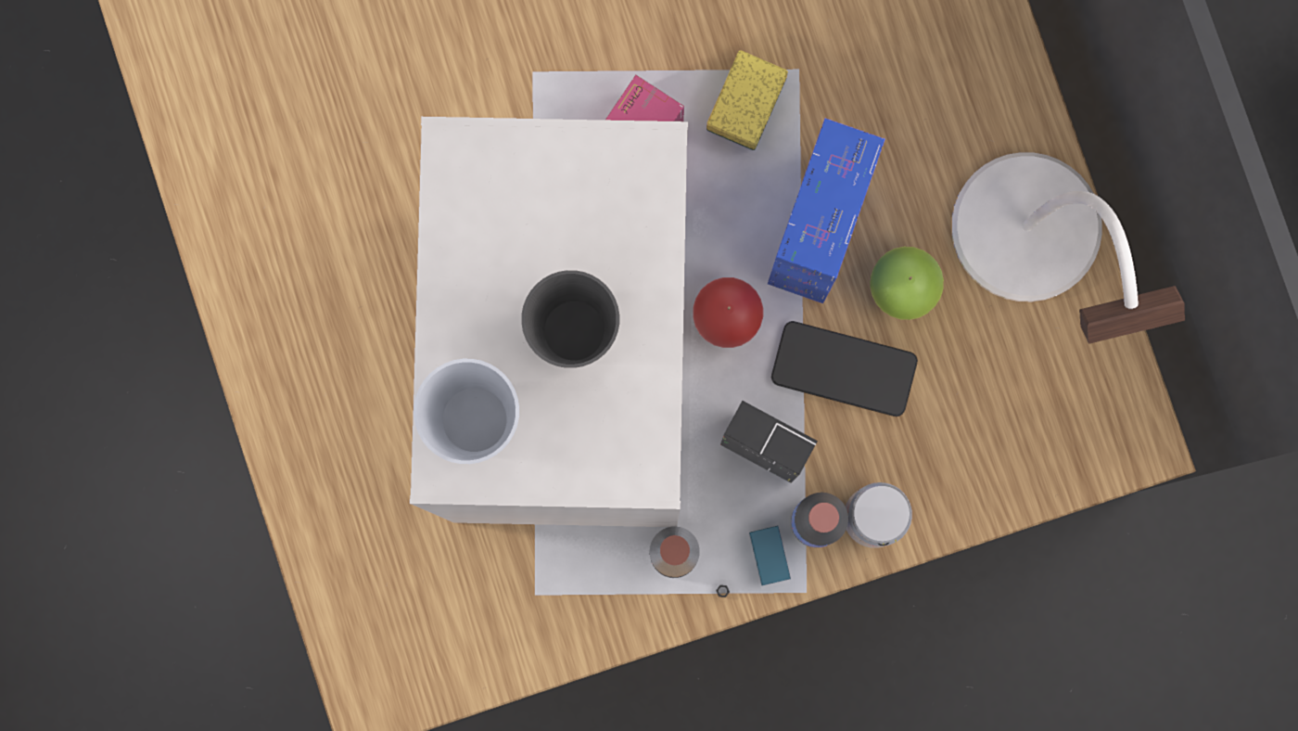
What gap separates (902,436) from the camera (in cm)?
276.5

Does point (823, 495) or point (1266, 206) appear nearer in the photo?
point (1266, 206)

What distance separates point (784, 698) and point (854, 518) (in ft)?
2.935

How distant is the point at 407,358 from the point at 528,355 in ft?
1.672

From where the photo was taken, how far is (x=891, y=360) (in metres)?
2.763

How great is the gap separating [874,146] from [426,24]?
1.780 ft

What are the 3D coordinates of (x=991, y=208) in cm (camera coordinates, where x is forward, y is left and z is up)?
(277.0, -36.6, 16.8)

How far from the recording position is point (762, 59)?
2771 millimetres

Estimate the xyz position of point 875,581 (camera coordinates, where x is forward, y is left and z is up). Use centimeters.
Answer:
(351.8, -30.8, -29.3)

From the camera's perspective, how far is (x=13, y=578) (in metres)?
3.523

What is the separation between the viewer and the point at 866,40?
2806mm

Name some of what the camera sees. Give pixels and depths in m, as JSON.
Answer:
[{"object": "sponge", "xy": [746, 100], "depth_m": 2.765}, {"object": "block", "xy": [769, 556], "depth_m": 2.729}]

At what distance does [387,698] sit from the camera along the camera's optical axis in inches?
107.93

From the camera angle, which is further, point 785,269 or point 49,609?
point 49,609

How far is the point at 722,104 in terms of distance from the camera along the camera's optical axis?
276.4cm

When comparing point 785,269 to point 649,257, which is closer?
point 649,257

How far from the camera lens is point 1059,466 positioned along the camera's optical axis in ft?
9.060

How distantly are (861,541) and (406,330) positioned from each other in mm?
536
